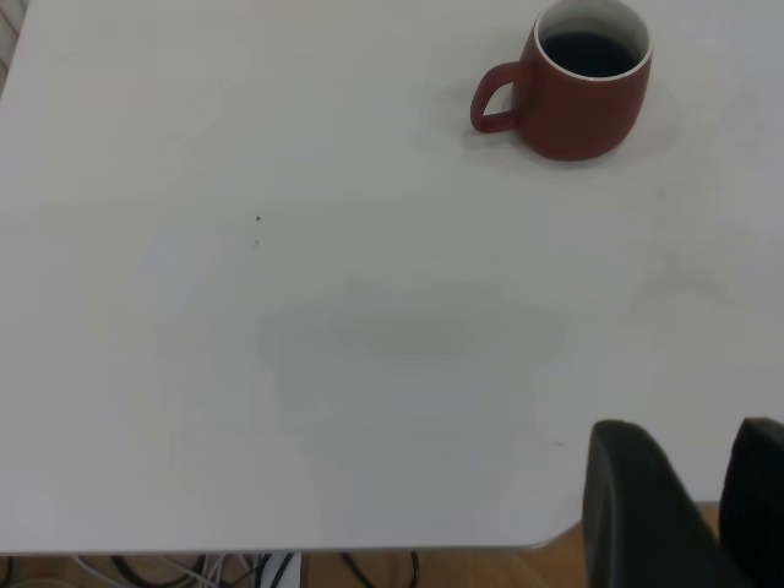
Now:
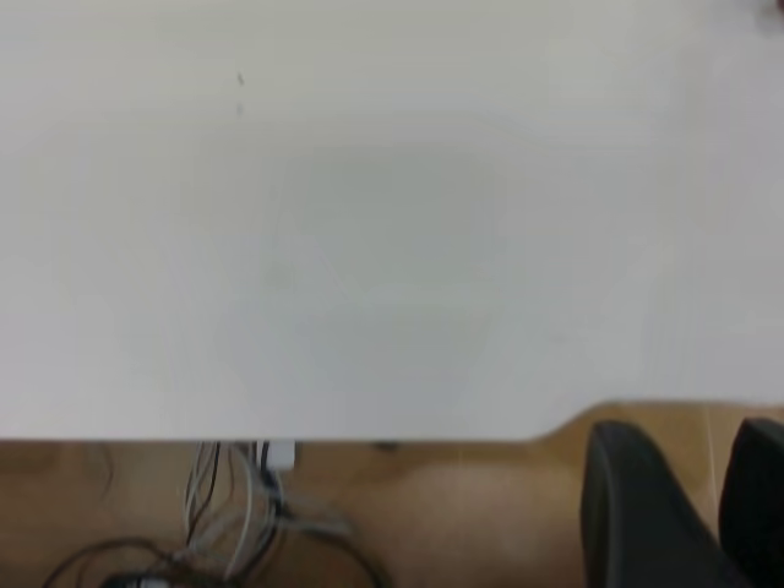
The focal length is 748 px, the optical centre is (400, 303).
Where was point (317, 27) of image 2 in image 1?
[328, 175]
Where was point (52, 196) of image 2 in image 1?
[80, 325]
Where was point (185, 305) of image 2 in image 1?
[199, 422]
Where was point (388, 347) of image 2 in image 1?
[396, 458]
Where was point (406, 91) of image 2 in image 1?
[407, 225]
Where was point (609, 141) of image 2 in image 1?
[595, 264]
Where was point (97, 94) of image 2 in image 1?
[128, 235]
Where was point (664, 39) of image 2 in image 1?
[638, 178]
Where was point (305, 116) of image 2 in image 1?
[316, 249]
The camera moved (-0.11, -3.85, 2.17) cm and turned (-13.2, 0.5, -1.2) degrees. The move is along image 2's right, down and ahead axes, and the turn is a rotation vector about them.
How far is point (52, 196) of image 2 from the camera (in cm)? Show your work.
Same point in image 1: (80, 325)
Lens distortion: small
Corrected for the turn = (80, 325) rotated by (13.2, -0.5, 1.2) degrees = (67, 143)
Shift in y = 143 - 196 = -53 px
Pixels from centre = 143 - 303 = -160 px
Depth = (focal length × move down - pixels from centre × move ahead) / shift = (748 × (-3.85) - (-160) × 2.17) / (-53) = (-2879.8 - (-347.2)) / (-53) = -2532.6 / (-53) = 47.8 cm
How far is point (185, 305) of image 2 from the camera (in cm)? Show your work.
Same point in image 1: (199, 422)
Lens distortion: small
Corrected for the turn = (199, 422) rotated by (13.2, -0.5, 1.2) degrees = (193, 244)
Shift in y = 244 - 305 = -61 px
Pixels from centre = 244 - 303 = -59 px
Depth = (focal length × move down - pixels from centre × move ahead) / shift = (748 × (-3.85) - (-59) × 2.17) / (-61) = (-2879.8 - (-128.03)) / (-61) = -2751.77 / (-61) = 45.1 cm
